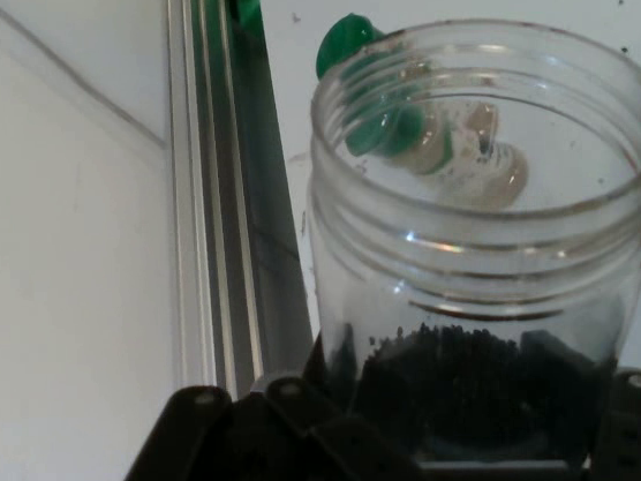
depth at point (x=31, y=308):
22.6 inches.
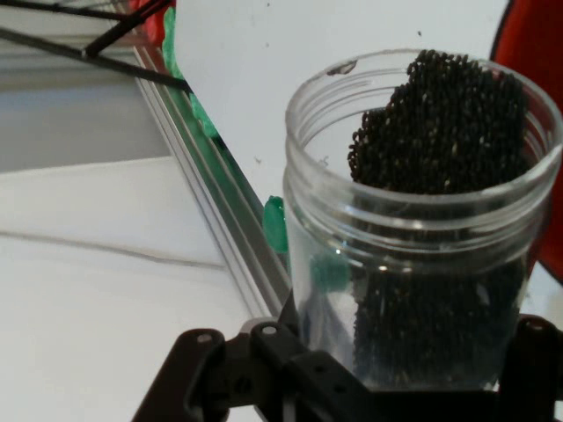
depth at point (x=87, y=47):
30.4 inches.
